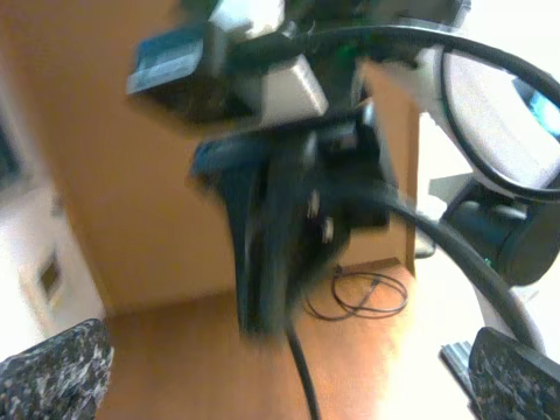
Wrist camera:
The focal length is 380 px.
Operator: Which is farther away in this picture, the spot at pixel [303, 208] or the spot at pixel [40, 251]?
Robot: the spot at pixel [40, 251]
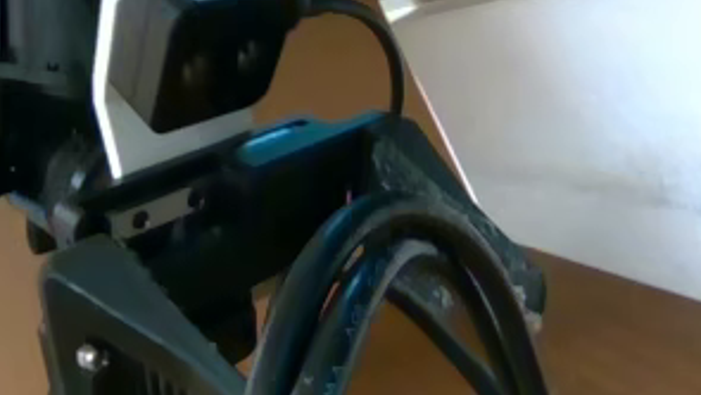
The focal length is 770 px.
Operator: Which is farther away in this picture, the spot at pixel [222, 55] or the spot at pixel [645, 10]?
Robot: the spot at pixel [645, 10]
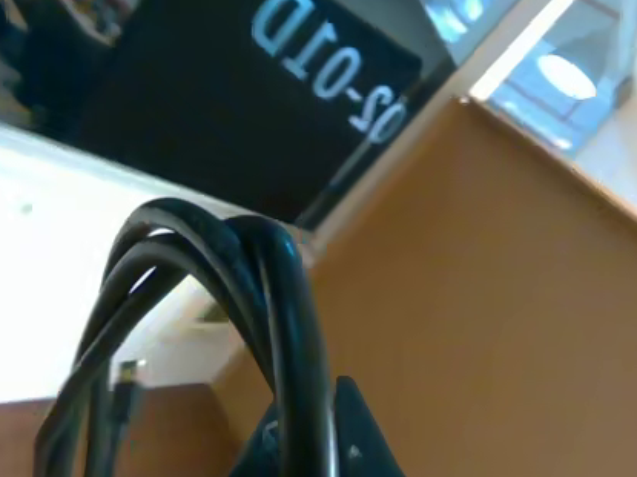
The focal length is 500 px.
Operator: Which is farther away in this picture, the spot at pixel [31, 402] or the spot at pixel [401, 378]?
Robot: the spot at pixel [401, 378]
